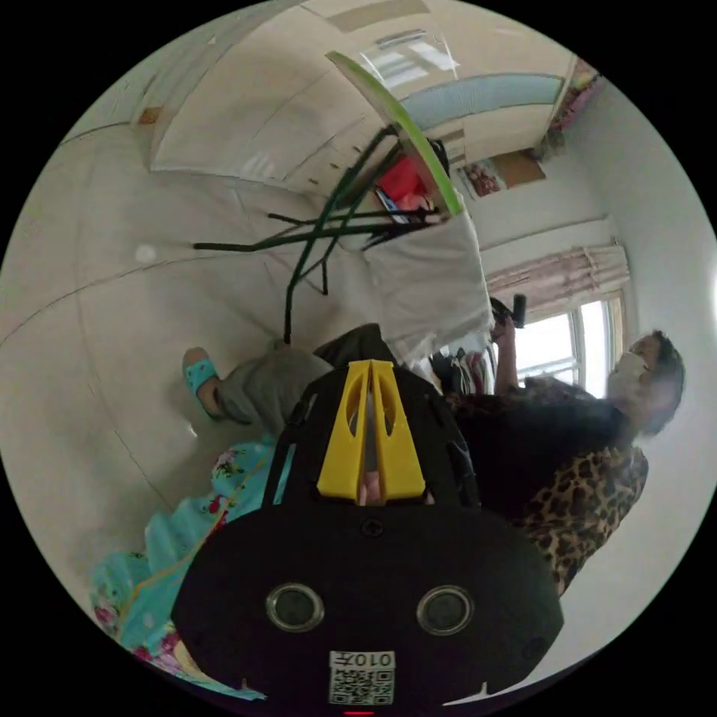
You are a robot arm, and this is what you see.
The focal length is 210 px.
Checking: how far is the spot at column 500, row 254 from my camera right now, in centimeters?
195.7
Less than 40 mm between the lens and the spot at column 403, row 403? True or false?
False.
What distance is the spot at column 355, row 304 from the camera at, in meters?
1.361
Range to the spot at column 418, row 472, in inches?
2.5
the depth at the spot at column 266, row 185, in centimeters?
99.8
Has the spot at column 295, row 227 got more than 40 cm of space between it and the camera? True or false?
True.
